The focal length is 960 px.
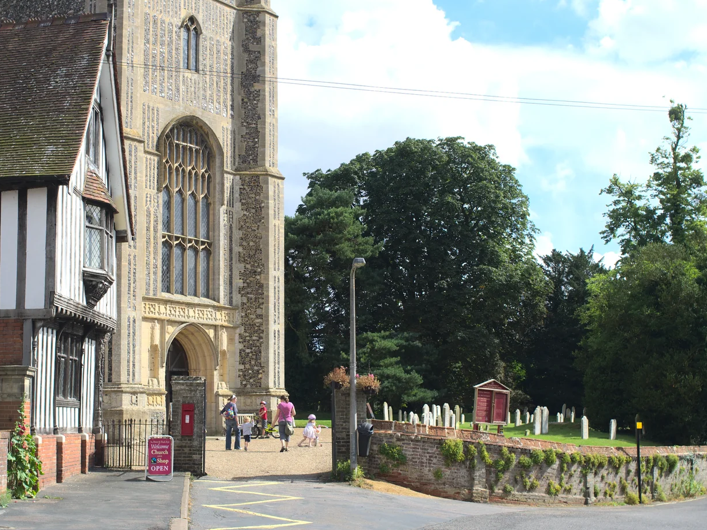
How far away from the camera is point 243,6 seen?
3538 centimetres

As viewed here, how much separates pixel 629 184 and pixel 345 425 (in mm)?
32897

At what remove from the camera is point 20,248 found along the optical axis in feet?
53.6

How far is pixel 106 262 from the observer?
19125 mm

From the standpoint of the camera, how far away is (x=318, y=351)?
1816 inches

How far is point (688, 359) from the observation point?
3623 centimetres

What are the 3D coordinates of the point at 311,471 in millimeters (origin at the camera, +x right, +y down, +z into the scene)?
(-995, 4937, 22854)

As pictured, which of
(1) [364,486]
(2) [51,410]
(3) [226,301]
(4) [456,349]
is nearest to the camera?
(2) [51,410]

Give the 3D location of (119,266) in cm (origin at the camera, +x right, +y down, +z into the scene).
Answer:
(-745, 4, 3024)

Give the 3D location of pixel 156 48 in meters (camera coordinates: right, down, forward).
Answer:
(-6.66, -7.32, 32.17)

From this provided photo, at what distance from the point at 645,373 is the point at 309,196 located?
18270 mm

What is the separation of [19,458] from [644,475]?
1936cm

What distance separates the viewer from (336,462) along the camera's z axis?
21623mm

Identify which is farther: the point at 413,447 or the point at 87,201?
the point at 413,447

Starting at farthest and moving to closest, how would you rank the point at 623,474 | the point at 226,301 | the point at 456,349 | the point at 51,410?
the point at 456,349, the point at 226,301, the point at 623,474, the point at 51,410

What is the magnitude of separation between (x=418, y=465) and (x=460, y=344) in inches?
952

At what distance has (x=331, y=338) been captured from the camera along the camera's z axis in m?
45.0

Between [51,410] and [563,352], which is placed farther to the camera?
[563,352]

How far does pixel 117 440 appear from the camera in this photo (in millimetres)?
23034

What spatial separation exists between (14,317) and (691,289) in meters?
27.4

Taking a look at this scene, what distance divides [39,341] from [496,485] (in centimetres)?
1153

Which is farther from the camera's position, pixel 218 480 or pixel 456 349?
pixel 456 349

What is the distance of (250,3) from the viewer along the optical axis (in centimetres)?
3551
